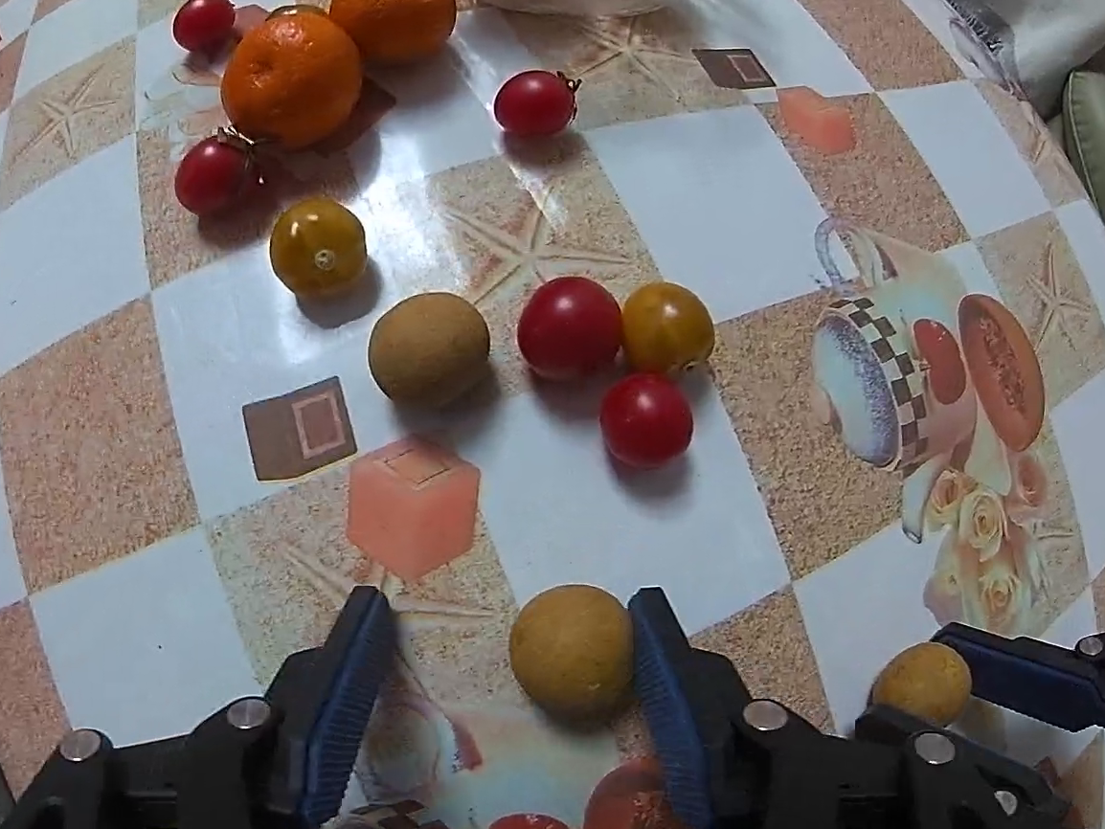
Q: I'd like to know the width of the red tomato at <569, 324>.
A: 2.2 centimeters
